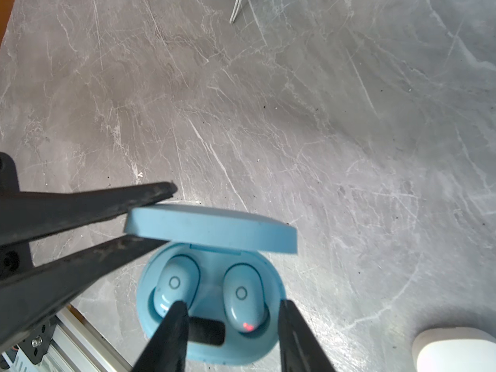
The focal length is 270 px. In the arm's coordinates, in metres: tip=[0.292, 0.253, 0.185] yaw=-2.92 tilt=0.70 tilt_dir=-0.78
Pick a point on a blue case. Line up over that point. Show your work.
Blue case: pixel (232, 355)
Going straight down, the gripper lands at: (231, 311)
Error right in the image ≈ -0.002 m
Error up in the image ≈ -0.016 m
Image right, in the arm's axes = (cos(yaw), sin(yaw)) = (cos(-2.92), sin(-2.92)) = (-0.976, -0.220)
Image up, in the arm's axes = (-sin(yaw), cos(yaw)) = (0.220, -0.976)
Move = error right × image right + error up × image up = -0.002 × (-0.976, -0.220) + (-0.016) × (0.220, -0.976) = (-0.002, 0.016) m
Goal = tip + move = (0.292, 0.253) + (-0.002, 0.016) = (0.290, 0.269) m
Distance to move = √((-0.002)² + 0.016²) = 0.016 m
Lined up already (within 0.02 m)? 0.016 < 0.02, so yes
